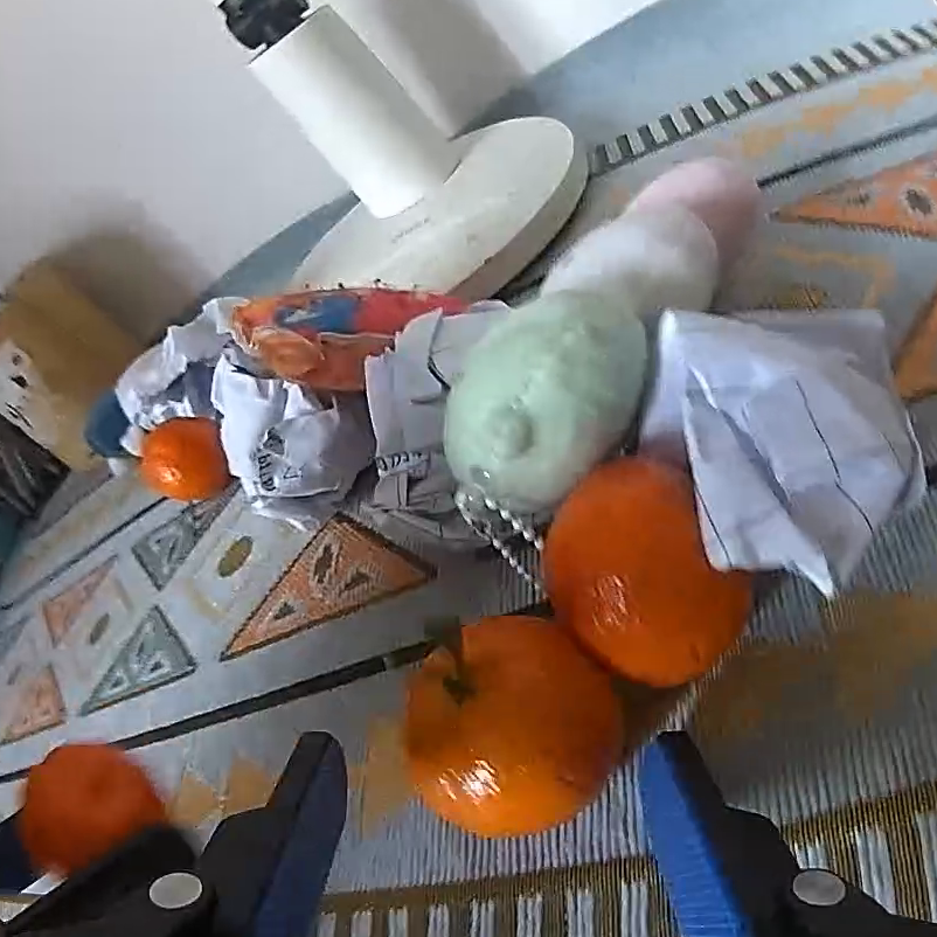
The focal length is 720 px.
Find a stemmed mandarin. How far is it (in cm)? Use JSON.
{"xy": [513, 726], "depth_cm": 11.2}
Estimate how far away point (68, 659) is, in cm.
29.7
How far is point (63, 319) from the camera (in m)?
0.349
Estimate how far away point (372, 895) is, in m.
0.145
